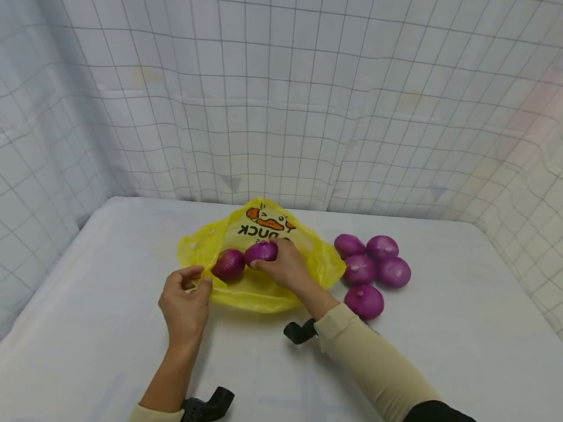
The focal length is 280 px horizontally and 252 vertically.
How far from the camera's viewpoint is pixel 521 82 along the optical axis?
0.557 meters

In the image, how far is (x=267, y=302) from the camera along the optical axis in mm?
476

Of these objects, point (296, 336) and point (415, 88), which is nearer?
point (296, 336)

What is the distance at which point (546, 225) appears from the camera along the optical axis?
54.7 cm

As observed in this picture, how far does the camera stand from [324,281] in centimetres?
50.6

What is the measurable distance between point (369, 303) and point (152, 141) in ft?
2.016

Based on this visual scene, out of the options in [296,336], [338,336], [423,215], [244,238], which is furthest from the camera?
[423,215]

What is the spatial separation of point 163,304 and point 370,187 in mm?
595

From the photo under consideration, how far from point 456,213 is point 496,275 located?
217 mm

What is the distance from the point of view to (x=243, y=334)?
504 millimetres

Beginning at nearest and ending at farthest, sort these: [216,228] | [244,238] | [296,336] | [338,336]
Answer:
[338,336] → [296,336] → [216,228] → [244,238]

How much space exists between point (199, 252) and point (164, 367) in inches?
8.07

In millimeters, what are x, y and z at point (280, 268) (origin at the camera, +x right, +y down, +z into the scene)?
(-1, 107, 473)

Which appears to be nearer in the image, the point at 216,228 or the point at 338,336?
the point at 338,336

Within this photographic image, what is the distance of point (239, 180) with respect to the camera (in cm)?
75.7

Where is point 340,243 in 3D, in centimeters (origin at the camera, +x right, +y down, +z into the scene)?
(13.8, 8.3, 64.0)

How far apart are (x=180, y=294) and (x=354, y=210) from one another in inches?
22.16

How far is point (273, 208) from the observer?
61.0 centimetres

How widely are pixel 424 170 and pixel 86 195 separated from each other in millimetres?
832

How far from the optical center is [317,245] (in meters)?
0.542

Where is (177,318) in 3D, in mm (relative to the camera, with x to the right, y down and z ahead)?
(-141, 162, 392)

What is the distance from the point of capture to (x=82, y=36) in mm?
519

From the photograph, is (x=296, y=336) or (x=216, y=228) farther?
(x=216, y=228)
